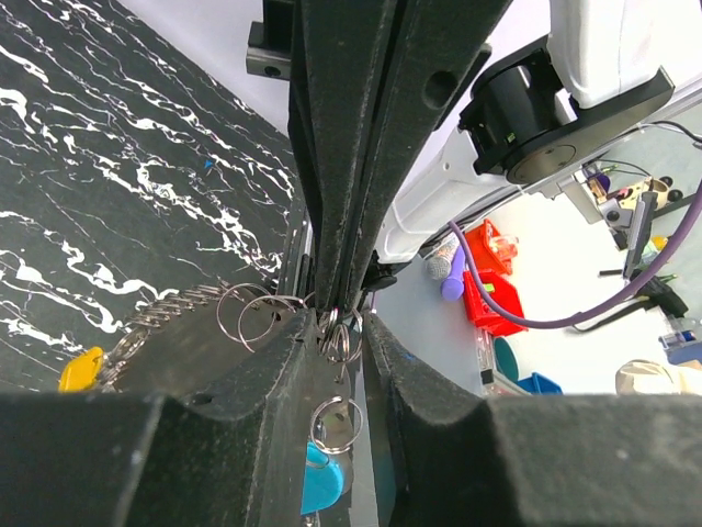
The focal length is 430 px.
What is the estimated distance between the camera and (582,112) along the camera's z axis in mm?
324

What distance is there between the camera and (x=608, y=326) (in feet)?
7.406

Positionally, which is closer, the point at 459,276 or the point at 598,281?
the point at 459,276

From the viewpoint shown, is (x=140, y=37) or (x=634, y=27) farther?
(x=140, y=37)

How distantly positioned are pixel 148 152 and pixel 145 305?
20.0cm

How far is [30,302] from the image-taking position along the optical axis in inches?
14.10

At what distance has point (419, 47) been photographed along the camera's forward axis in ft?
0.336

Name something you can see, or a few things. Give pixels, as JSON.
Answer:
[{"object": "keyring", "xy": [339, 338]}, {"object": "yellow key", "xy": [80, 370]}, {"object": "blue key", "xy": [320, 479]}, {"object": "small ring", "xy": [333, 424]}]

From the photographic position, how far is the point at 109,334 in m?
0.395

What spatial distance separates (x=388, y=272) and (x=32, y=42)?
48.3cm

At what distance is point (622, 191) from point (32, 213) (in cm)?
308.7

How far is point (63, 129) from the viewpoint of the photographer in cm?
44.5

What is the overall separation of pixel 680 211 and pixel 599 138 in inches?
111.97

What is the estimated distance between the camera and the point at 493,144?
1.202 feet

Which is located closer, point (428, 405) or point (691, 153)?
point (428, 405)

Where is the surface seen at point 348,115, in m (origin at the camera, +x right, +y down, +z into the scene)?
(0.001, -0.040, 0.113)

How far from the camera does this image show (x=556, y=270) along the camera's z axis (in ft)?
8.560

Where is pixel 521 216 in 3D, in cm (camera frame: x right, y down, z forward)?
(123.3, -34.6, 295.5)
